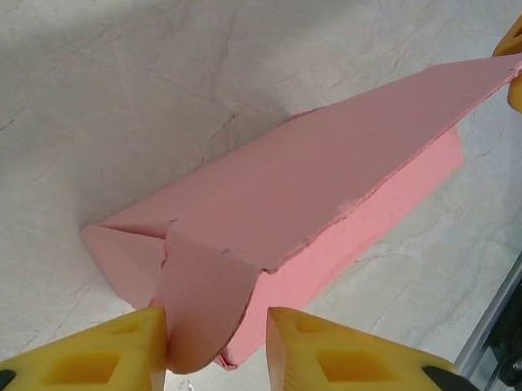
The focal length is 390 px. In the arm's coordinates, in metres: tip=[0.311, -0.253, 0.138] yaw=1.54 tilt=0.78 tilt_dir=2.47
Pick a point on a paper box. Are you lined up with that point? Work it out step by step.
Paper box: pixel (255, 231)
Going straight down, the gripper lands at: (216, 328)
Error right in the image ≈ 0.005 m
Error up in the image ≈ 0.023 m
Image right, in the arm's axes = (cos(yaw), sin(yaw)) = (cos(1.54), sin(1.54)) = (0.031, 1.000)
Image up, in the arm's axes = (-sin(yaw), cos(yaw)) = (-1.000, 0.031)
Move = error right · image right + error up · image up = 0.005 · (0.031, 1.000) + 0.023 · (-1.000, 0.031) = (-0.023, 0.006) m
Goal = tip + move = (0.311, -0.253) + (-0.023, 0.006) = (0.288, -0.247) m
Length of the move = √((-0.023)² + 0.006²) = 0.024 m
Lined up (within 0.02 m)? 0.024 ≥ 0.02, so no
